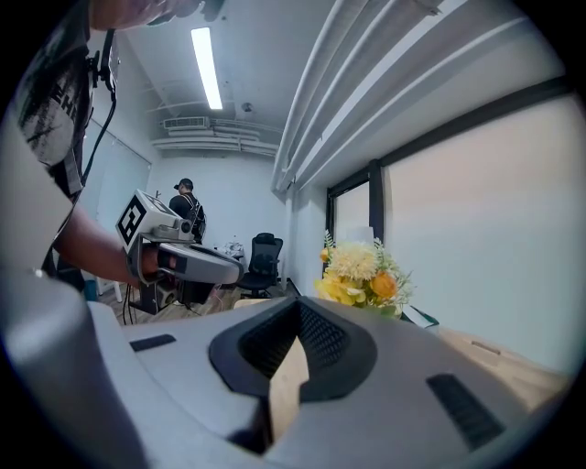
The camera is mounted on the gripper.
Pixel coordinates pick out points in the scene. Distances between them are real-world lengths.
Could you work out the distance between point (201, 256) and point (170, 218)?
The distance of point (201, 256) from point (170, 218) is about 9.1 cm.
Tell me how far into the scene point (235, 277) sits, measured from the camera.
In camera coordinates, point (235, 277) has a depth of 15.2 cm.
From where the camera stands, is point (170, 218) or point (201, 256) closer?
Between point (170, 218) and point (201, 256), the one more in the foreground is point (201, 256).
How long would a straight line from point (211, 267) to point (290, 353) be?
The real-world distance between point (211, 267) and point (290, 353) is approximately 33.1 cm.
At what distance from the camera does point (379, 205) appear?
From the lens, point (379, 205) is about 104.0 cm away.
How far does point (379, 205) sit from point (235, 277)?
Going straight from point (235, 277) to point (379, 205) covers 121.3 cm.
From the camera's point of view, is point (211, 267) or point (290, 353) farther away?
From the camera's viewpoint, the farther of point (290, 353) and point (211, 267) is point (290, 353).
